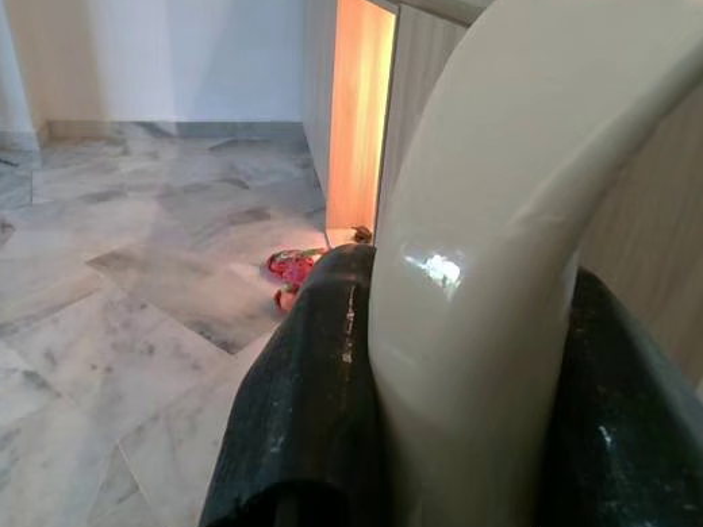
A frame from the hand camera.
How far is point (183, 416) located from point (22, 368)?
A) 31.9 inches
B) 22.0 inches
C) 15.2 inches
C
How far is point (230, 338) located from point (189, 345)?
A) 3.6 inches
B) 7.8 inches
A
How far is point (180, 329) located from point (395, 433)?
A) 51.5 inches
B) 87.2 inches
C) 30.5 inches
A
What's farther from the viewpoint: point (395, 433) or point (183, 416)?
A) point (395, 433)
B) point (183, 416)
B
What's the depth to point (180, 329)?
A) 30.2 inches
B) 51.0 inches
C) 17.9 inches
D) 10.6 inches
B
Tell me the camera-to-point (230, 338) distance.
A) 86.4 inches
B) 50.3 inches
B
